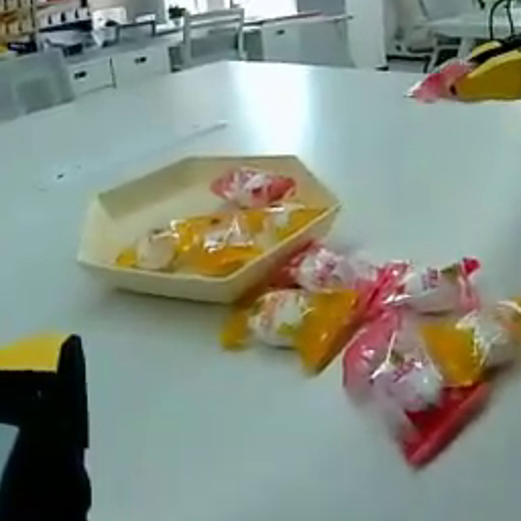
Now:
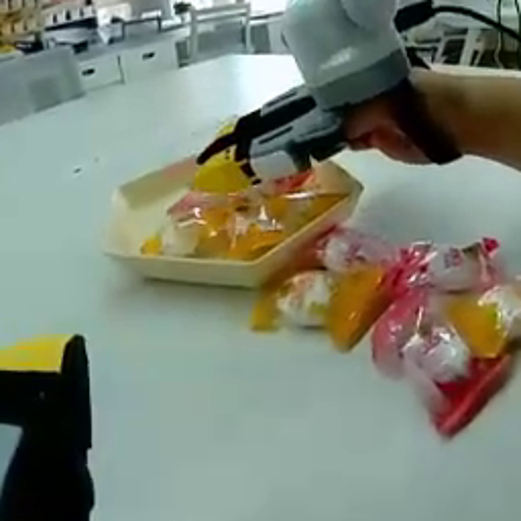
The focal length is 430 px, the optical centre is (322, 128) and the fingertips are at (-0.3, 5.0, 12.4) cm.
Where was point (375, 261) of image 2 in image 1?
[350, 280]
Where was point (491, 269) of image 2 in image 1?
[470, 292]
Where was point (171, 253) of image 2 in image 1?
[145, 266]
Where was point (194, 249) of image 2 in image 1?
[168, 262]
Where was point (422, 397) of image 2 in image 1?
[391, 427]
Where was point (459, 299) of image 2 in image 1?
[435, 322]
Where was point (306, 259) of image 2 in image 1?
[279, 276]
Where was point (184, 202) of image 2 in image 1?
[161, 213]
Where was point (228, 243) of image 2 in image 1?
[201, 257]
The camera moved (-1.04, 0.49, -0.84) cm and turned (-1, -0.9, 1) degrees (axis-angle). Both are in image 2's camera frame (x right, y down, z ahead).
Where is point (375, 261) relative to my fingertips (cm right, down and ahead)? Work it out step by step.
In image 1: (350, 280)
Lens distortion: small
With the camera's turn undone = (350, 280) rotated by (1, 0.9, -1) degrees = (359, 271)
Parallax in x = 359 − 375 = -16 px
Pixels from centre = 359 − 322 = 37 px
Depth = (focal length × move right − pixels from centre × move ahead) / parallax = (430 × (-1.04) − 37 × (-0.84)) / (-16) = (-447.2 − (-31.08)) / (-16) = -416.12 / (-16) = 26.0 cm
Right of the camera ≈ 3.3 cm
Down from the camera ≈ 8.4 cm
From the fingertips = (right, down, depth) − fingertips = (3.3, 8.4, 26.0) − (-0.3, 5.0, 12.4) = (3.6, 3.4, 13.6) cm
Is that point where the fingertips would close? no
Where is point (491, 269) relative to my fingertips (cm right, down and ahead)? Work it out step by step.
In image 1: (470, 292)
Lens distortion: too large to triangulate
Depth ≈ 23.6 cm
Right of the camera ≈ 10.2 cm
Down from the camera ≈ 8.6 cm
From the fingertips = (right, down, depth) − fingertips = (10.2, 8.6, 23.6) − (-0.3, 5.0, 12.4) = (10.5, 3.6, 11.2) cm
Is that point where the fingertips would close? no
